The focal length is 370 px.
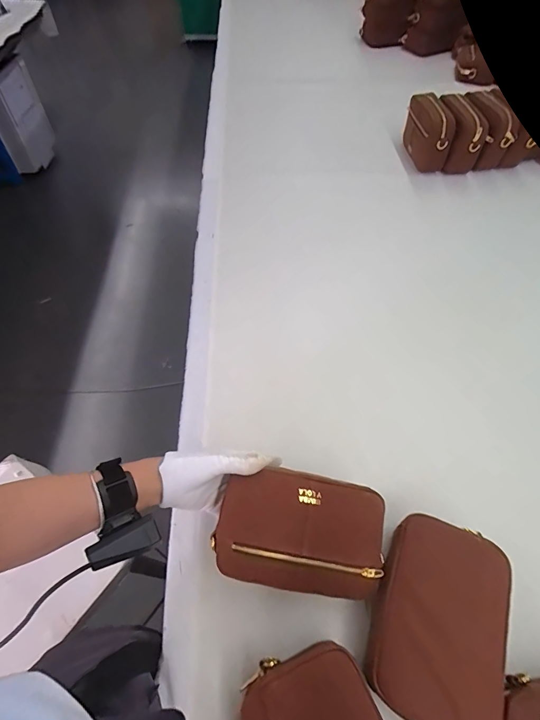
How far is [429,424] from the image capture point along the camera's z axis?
2.324 feet

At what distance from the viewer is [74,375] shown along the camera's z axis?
1759 mm

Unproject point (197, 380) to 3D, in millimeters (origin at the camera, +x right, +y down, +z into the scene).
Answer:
(-122, 35, 623)

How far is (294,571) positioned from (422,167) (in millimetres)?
937

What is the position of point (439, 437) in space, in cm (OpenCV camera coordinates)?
(31.9, 14.6, 69.6)

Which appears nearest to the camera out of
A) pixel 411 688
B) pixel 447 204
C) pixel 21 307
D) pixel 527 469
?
pixel 411 688

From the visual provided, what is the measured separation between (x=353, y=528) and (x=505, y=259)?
648 millimetres

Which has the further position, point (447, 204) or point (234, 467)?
point (447, 204)

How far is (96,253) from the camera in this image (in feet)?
5.439

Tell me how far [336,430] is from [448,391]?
0.746 feet

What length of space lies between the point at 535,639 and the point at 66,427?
155.3cm

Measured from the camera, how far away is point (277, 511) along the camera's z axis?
421mm

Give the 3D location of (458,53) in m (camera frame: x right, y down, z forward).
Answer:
(0.647, -1.054, 1.275)

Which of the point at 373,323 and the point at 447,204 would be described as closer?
the point at 373,323

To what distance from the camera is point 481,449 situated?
665 mm

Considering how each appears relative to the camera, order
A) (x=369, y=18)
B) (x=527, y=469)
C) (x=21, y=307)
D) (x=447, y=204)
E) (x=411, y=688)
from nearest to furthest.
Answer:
(x=411, y=688), (x=527, y=469), (x=447, y=204), (x=369, y=18), (x=21, y=307)

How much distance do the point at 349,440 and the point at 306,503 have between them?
1.085 ft

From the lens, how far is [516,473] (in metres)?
0.625

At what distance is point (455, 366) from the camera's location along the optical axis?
0.718 meters

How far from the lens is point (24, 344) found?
1.586 metres

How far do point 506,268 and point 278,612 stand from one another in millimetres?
739

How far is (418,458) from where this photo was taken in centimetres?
69.8

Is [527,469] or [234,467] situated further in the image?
[527,469]
